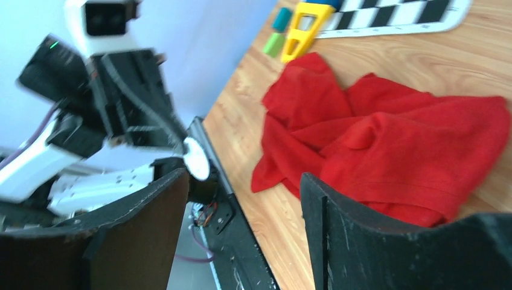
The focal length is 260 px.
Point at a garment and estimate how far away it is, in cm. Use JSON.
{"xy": [402, 146], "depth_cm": 25.2}
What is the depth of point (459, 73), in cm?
30.0
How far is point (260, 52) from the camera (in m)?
0.658
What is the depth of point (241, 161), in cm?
57.5
